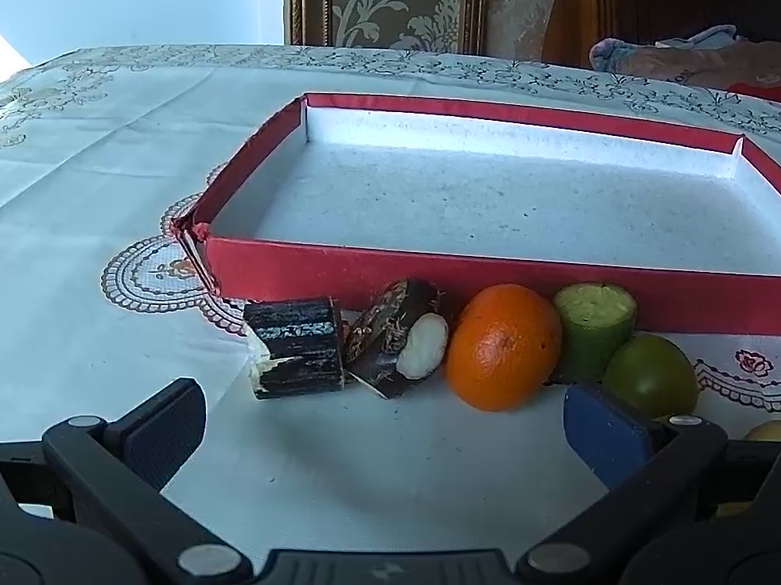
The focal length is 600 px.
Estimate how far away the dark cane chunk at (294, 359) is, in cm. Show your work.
True span: about 3.1 cm
Edge pixels: (291, 301), (297, 394)
Span in pixels = sqrt((297 - 291)^2 + (394 - 301)^2) = 93 px
Distance = focal length * true span / span in pixels = 600 * 3.1 / 93 = 20.0 cm
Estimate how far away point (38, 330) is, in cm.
22.1
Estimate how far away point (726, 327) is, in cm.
22.9
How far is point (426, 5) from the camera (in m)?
1.033
